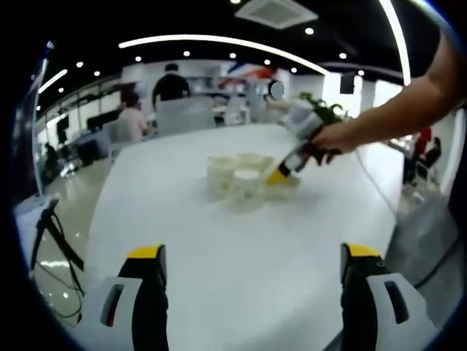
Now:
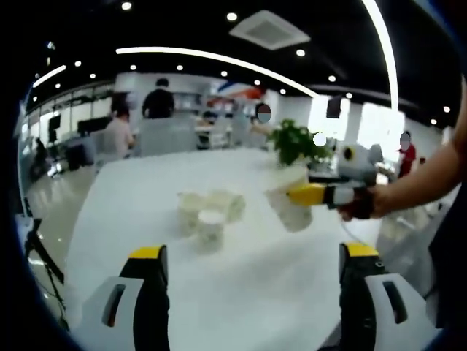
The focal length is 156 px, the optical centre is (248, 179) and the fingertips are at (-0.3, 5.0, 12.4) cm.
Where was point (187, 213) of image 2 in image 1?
[219, 174]
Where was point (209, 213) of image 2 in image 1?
[243, 171]
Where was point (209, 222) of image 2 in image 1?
[245, 178]
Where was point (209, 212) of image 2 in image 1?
[242, 170]
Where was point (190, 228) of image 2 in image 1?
[222, 190]
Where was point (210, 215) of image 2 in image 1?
[244, 172]
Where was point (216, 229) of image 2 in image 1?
[252, 186]
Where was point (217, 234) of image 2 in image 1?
[252, 191]
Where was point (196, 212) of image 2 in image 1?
[229, 171]
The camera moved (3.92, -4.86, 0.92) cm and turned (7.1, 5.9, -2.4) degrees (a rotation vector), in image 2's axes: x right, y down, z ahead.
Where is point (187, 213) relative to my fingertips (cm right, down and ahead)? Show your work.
In image 1: (219, 174)
Lens distortion: too large to triangulate
Depth by eye: about 31.9 cm
Right of the camera: about -13.4 cm
Down from the camera: about 7.3 cm
From the fingertips = (right, down, depth) - fingertips = (-13.4, 7.3, 31.9) - (-0.3, 5.0, 12.4) = (-13.1, 2.3, 19.5) cm
Would closing now pinch that exact spot? no
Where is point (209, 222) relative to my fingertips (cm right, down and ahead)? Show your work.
In image 1: (245, 178)
Lens distortion: too large to triangulate
Depth by eye: about 28.6 cm
Right of the camera: about -7.5 cm
Down from the camera: about 8.2 cm
From the fingertips = (right, down, depth) - fingertips = (-7.5, 8.2, 28.6) - (-0.3, 5.0, 12.4) = (-7.2, 3.2, 16.2) cm
Would closing now pinch that exact spot? no
